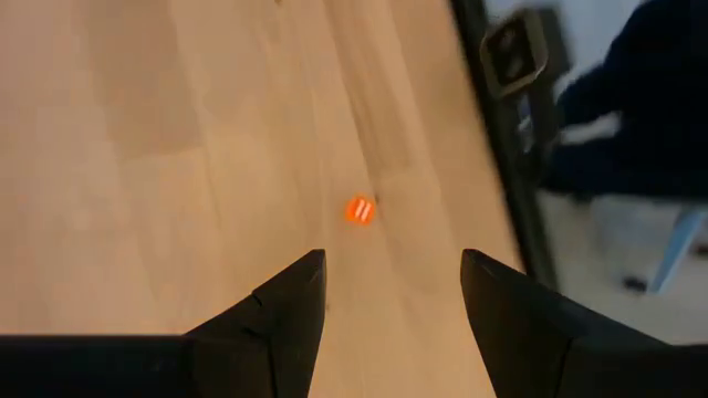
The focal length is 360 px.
- How far does the small die near (360, 210) sit from the gripper fingertips, in cm? Answer in JSON.
- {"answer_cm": 12.8}
